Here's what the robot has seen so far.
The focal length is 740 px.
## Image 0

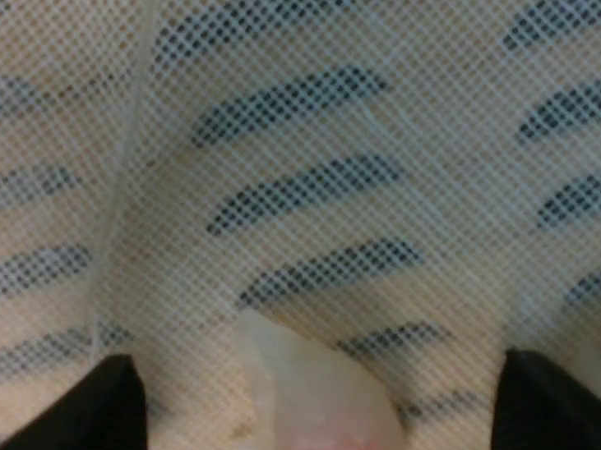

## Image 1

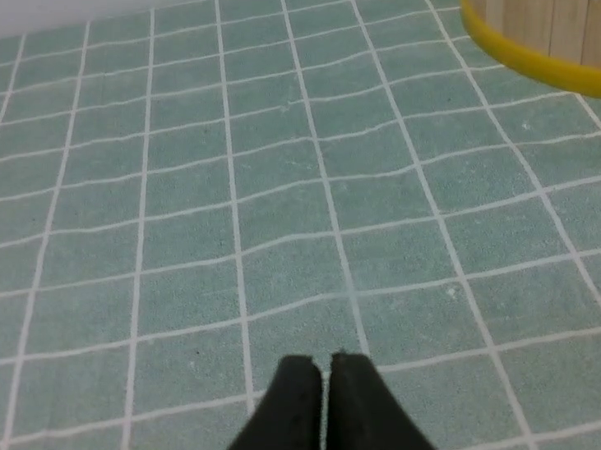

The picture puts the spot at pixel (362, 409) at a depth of 9.5 cm.
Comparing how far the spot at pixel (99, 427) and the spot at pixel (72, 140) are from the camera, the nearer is the spot at pixel (99, 427).
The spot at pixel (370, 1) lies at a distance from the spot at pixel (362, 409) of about 44.8 cm.
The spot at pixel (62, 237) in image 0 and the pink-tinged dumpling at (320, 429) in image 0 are 5.0 cm apart.
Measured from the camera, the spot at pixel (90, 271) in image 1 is 34.1 cm away.
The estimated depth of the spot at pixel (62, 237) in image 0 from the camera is 11.7 cm.
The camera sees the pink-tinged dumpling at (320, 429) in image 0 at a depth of 11.5 cm.
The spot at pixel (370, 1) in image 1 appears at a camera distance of 50.5 cm.
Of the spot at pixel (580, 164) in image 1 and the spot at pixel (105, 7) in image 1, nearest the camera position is the spot at pixel (580, 164) in image 1.
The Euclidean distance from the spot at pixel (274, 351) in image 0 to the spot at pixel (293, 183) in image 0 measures 2.7 cm.
